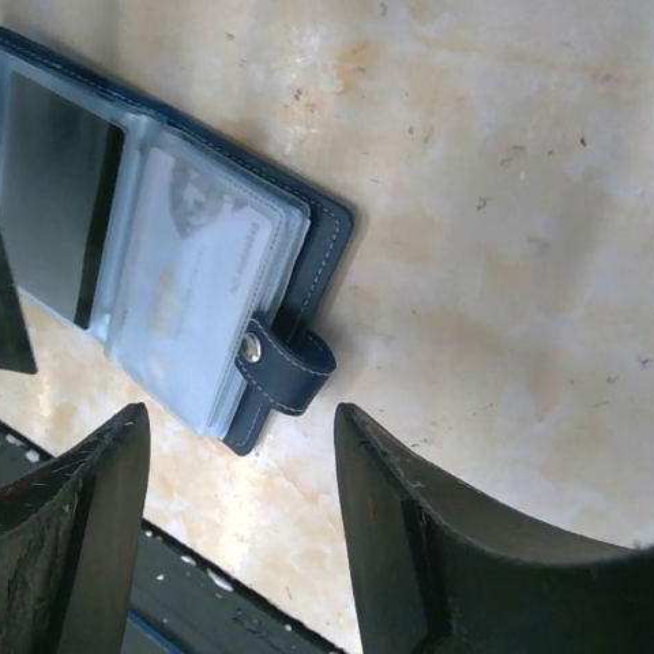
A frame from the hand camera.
1. To centre the pale card @ (x=205, y=286) in the next shot, should the wrist yaw right or left?
Left.
2. If a vertical crop line were drawn between the dark card @ (x=63, y=191) and the pale card @ (x=205, y=286), which side, right or left, should you keep to retain the dark card @ (x=63, y=191)?
Left.
